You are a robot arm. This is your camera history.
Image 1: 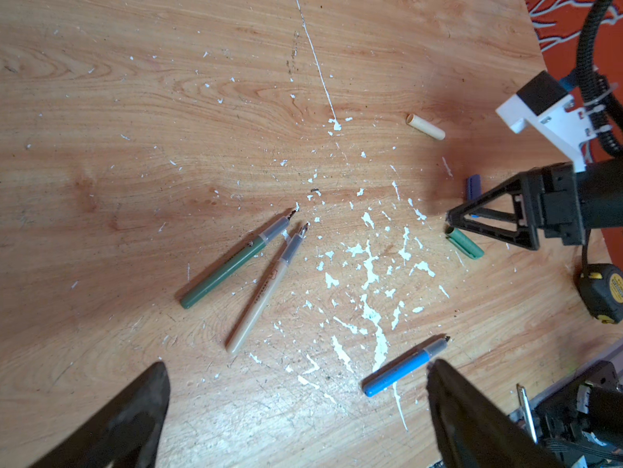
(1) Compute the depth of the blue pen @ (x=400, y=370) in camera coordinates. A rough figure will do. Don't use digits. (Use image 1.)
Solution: twenty-seven centimetres
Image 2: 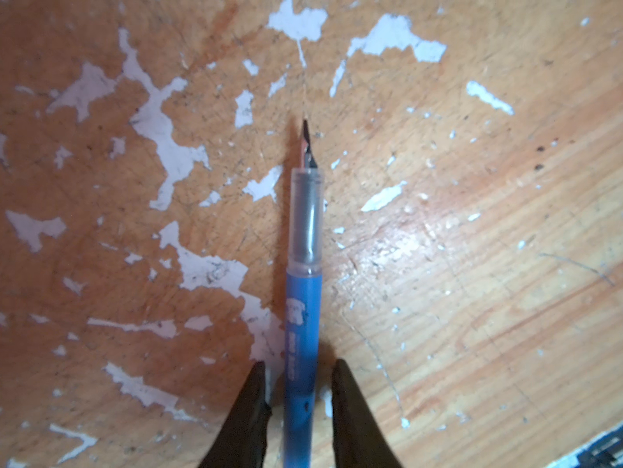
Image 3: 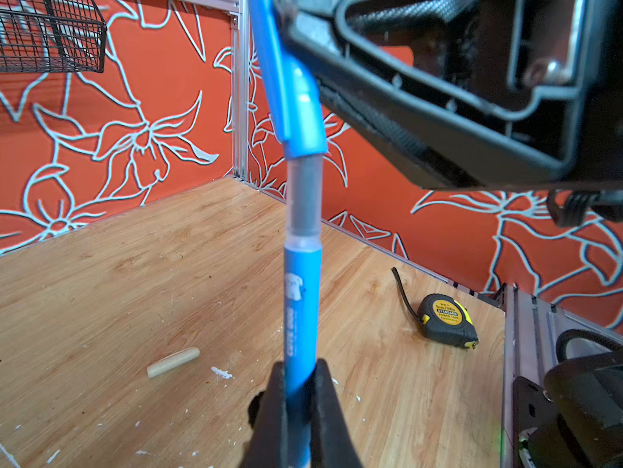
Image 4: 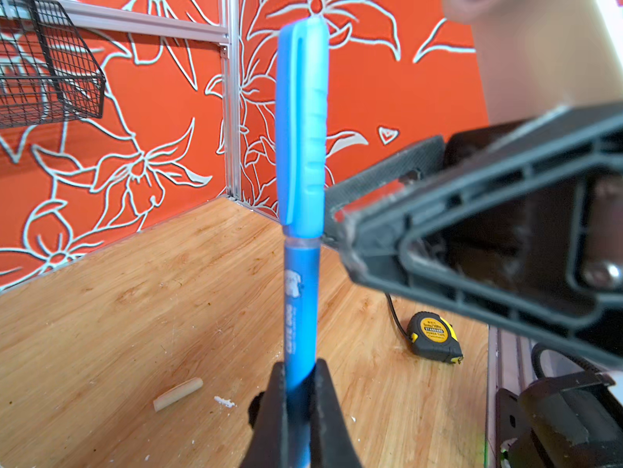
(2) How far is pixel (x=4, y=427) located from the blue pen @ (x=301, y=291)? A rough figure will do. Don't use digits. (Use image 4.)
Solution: forty-four centimetres
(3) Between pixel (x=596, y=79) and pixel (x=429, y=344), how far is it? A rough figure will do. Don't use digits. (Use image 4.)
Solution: forty centimetres
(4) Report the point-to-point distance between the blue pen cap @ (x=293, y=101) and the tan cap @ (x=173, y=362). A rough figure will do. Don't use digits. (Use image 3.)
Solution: thirty-four centimetres
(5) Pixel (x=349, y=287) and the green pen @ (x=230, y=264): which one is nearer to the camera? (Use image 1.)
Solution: the green pen @ (x=230, y=264)
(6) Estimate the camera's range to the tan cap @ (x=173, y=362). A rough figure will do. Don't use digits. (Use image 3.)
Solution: thirty-one centimetres
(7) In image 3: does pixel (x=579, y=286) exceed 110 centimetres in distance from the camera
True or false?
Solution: false
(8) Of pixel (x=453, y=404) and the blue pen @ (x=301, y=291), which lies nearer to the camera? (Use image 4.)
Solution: the blue pen @ (x=301, y=291)
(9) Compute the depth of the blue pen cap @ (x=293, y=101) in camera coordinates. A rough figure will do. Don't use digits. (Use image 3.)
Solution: seven centimetres
